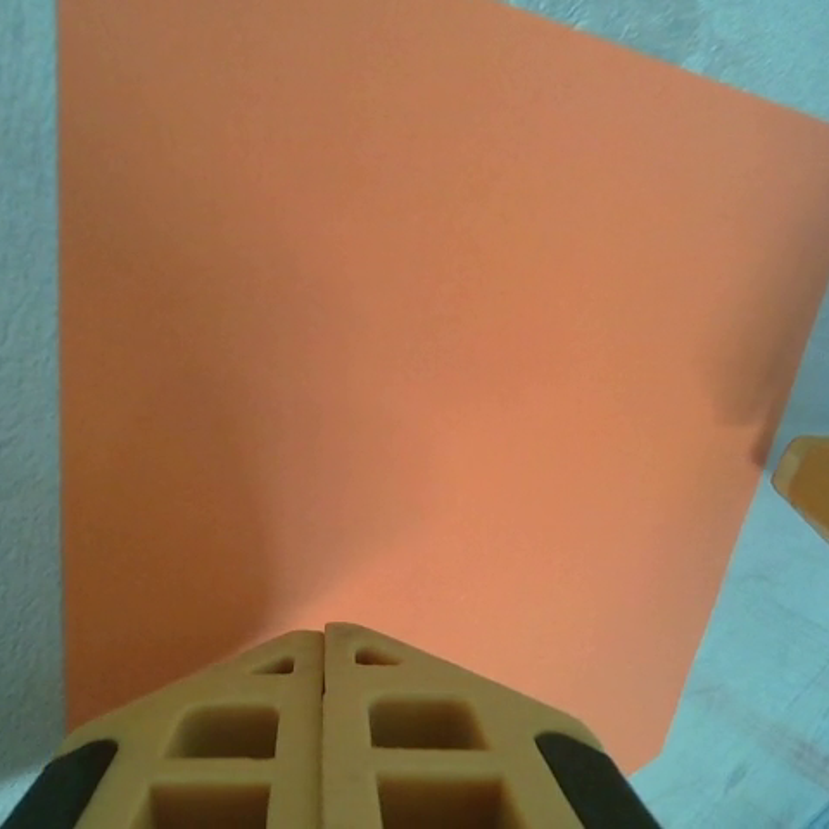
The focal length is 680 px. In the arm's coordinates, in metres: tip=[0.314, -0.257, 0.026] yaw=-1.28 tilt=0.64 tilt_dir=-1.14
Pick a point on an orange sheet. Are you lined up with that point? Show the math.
Orange sheet: pixel (442, 285)
Going straight down, the gripper lands at: (274, 612)
Offset right in the picture: about 0.028 m
Offset up in the picture: about 0.047 m
Picture right, in the arm's axes = (cos(yaw), sin(yaw)) = (cos(-1.28), sin(-1.28)) = (0.287, -0.958)
Picture up, in the arm's axes = (-sin(yaw), cos(yaw)) = (0.958, 0.287)
Move = offset right * picture right + offset up * picture up = 0.028 * (0.287, -0.958) + 0.047 * (0.958, 0.287) = (0.053, -0.013) m
Goal = tip + move = (0.314, -0.257) + (0.053, -0.013) = (0.367, -0.270) m
Distance to move = sqrt(0.053^2 + (-0.013)^2) = 0.055 m
Lined up (within 0.02 m)? 0.055 >= 0.02, so no
